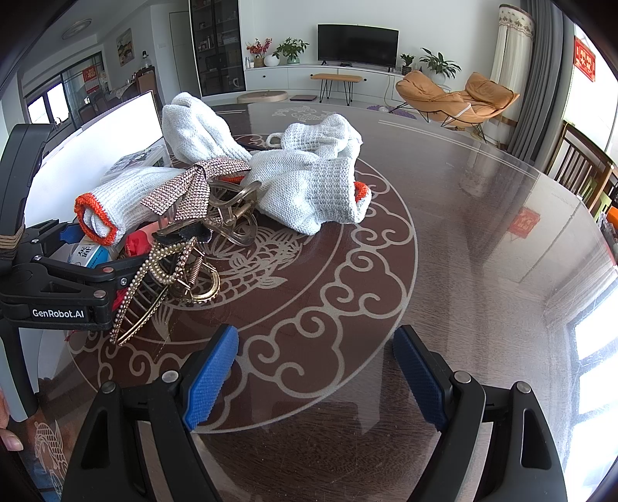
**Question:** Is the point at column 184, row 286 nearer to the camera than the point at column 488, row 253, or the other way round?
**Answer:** The point at column 184, row 286

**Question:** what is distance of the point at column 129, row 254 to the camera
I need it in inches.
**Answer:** Around 5.3 inches

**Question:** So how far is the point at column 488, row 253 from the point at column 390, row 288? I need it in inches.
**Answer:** Around 4.0 inches

